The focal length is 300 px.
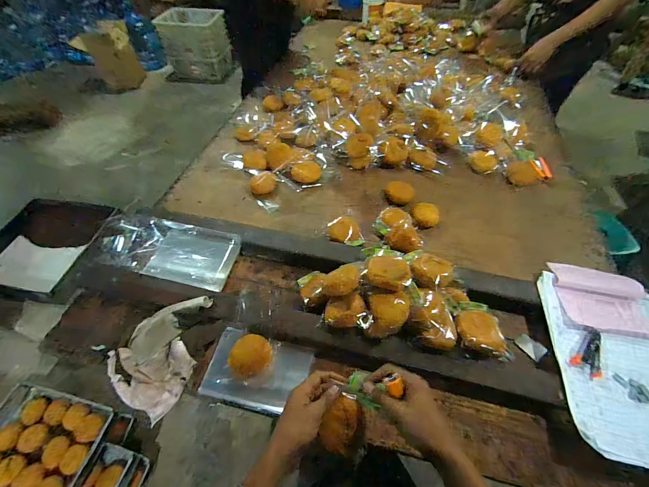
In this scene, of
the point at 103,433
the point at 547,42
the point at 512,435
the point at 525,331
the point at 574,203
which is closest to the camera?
the point at 512,435

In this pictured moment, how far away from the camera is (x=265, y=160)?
90.4 cm

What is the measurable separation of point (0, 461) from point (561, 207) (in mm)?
1858

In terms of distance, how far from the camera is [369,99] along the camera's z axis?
1101 millimetres

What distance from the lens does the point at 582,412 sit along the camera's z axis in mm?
494

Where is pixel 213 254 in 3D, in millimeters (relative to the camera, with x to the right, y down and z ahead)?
(-250, 24, 673)

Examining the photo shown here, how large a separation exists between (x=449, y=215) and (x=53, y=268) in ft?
6.16

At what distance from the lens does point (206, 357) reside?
0.56 m

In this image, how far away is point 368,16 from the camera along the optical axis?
5.393 ft

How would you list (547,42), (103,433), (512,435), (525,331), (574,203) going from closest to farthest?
(512,435)
(525,331)
(574,203)
(103,433)
(547,42)

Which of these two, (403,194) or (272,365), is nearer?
(272,365)

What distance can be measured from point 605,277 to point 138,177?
6.710ft

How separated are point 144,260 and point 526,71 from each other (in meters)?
1.52

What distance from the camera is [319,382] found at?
1.422ft

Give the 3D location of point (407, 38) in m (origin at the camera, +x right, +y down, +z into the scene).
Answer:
(0.403, -1.003, 1.465)

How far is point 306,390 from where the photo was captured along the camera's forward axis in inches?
16.57

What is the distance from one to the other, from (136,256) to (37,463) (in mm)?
829

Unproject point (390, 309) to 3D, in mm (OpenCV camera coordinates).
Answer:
(119, 120, 544)

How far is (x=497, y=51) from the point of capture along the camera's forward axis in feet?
4.55

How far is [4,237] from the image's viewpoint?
1476 mm

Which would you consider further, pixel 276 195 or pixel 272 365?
pixel 276 195

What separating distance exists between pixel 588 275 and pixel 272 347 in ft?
2.23

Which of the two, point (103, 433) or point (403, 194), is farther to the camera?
point (103, 433)
